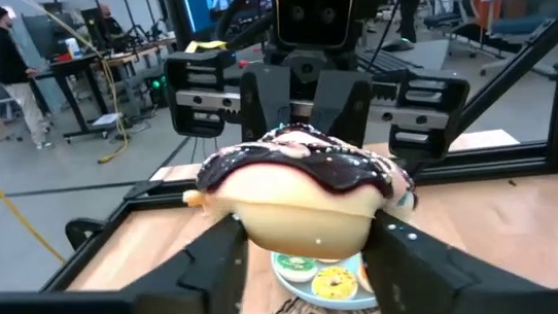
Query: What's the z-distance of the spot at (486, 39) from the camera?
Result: 3.554 m.
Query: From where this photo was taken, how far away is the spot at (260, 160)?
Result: 0.095 m.
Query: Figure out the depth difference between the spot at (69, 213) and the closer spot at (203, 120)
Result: 2.165 m.
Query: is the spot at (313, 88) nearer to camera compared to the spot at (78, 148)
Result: Yes.
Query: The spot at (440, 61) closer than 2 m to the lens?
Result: Yes.
